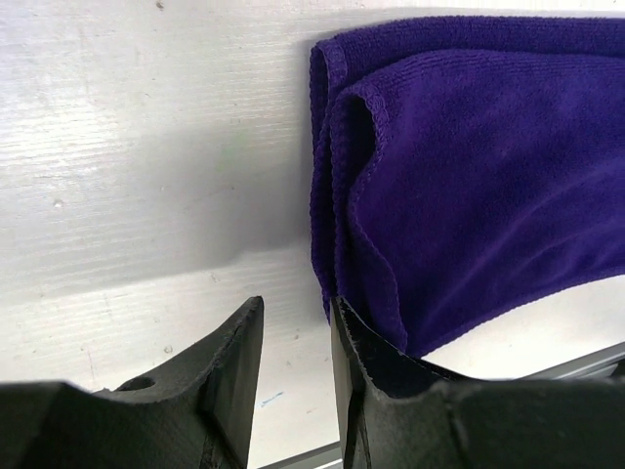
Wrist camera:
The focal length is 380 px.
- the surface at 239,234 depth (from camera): 16.0cm
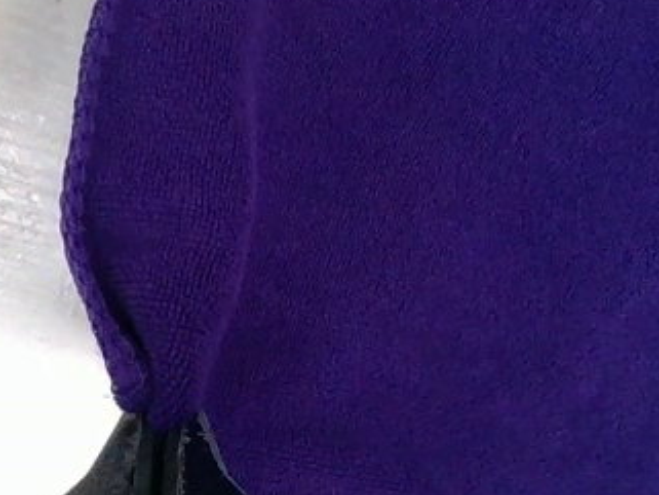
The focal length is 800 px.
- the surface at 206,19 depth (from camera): 14.0cm
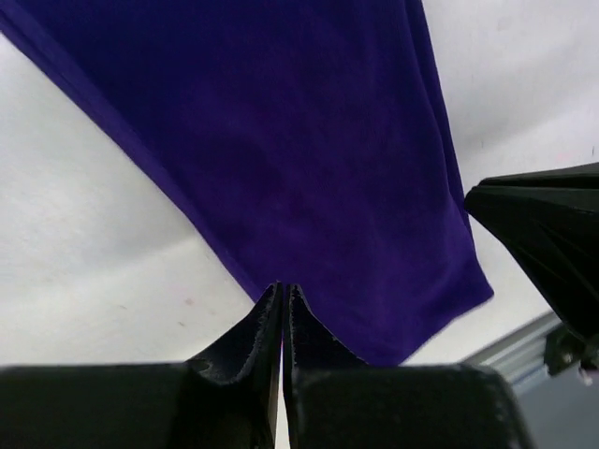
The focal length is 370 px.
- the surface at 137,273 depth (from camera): 18.1cm
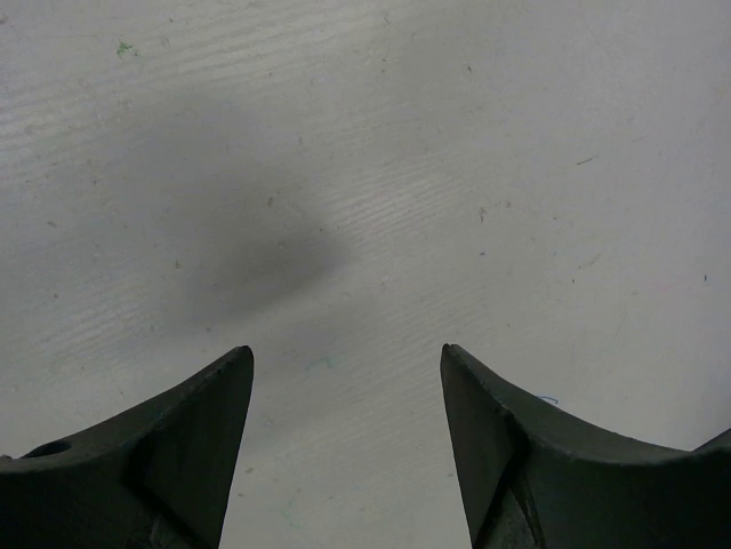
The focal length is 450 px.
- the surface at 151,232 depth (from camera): 16.9cm
